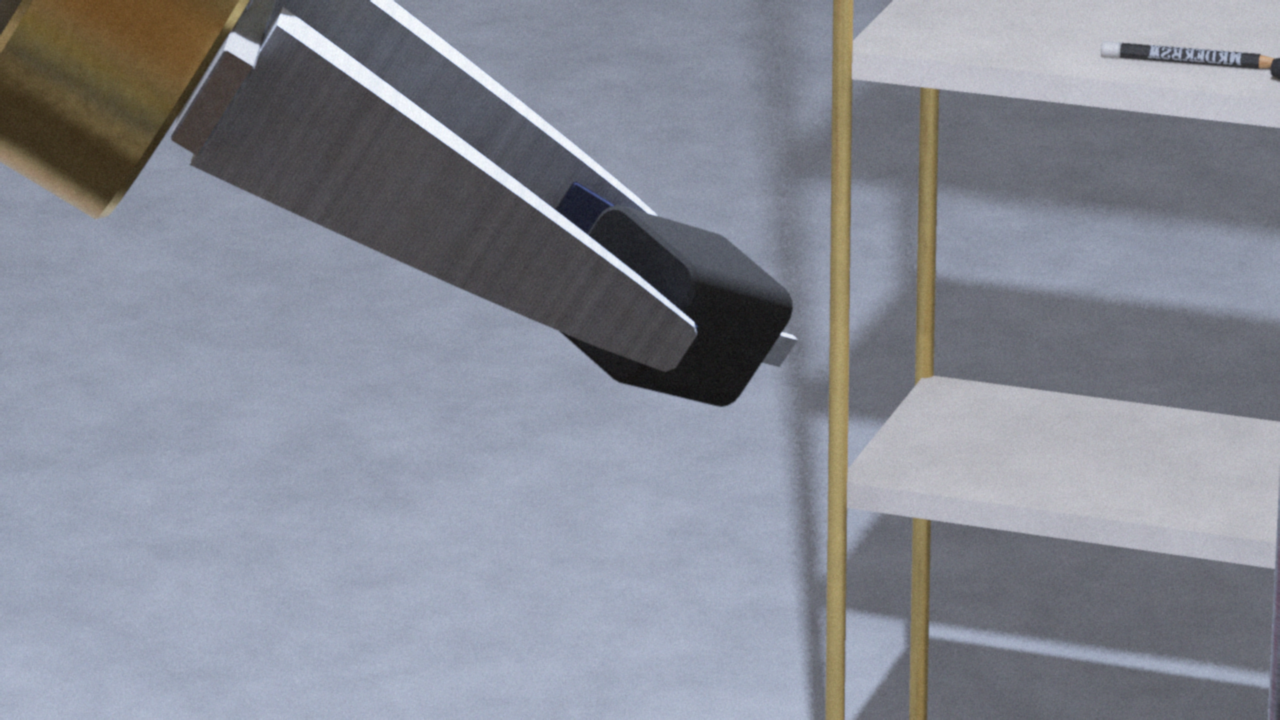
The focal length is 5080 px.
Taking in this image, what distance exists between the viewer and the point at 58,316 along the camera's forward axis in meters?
3.69

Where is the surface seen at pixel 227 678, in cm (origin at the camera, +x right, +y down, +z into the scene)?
(-25.5, 19.7, 313.4)

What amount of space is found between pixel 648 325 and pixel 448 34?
3396 millimetres

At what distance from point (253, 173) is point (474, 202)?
0.04 meters

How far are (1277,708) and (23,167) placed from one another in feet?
1.64

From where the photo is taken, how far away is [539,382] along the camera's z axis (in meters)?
3.57

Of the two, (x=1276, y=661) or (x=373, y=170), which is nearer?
(x=373, y=170)

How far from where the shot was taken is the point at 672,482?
11.186 feet

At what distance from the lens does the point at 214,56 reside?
87.6cm

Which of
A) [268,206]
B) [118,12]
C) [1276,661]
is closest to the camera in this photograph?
[118,12]

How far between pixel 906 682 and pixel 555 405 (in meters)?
0.49

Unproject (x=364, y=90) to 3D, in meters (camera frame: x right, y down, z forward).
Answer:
(-0.048, -0.047, 0.877)

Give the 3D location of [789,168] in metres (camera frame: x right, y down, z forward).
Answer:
(0.117, -0.150, 3.973)

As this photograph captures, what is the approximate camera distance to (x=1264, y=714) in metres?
3.08

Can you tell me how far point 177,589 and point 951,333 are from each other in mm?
676

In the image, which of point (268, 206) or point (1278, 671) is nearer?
point (1278, 671)

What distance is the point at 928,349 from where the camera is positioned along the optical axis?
2.89 meters

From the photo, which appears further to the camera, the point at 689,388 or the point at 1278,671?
the point at 1278,671

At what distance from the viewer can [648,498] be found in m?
3.38

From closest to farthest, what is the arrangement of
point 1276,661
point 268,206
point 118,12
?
point 118,12 < point 1276,661 < point 268,206

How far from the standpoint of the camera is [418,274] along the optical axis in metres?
3.77

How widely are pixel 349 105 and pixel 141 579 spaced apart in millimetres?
2414

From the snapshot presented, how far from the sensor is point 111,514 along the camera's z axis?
3.37 m
